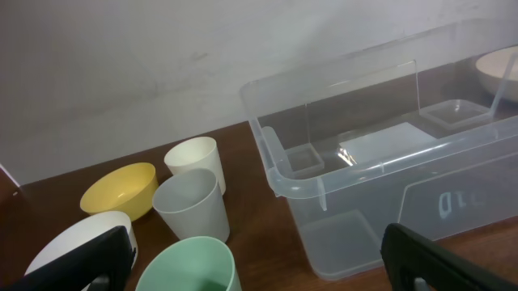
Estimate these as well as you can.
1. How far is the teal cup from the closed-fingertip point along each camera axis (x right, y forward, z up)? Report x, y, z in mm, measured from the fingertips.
(-59, 137, -74)
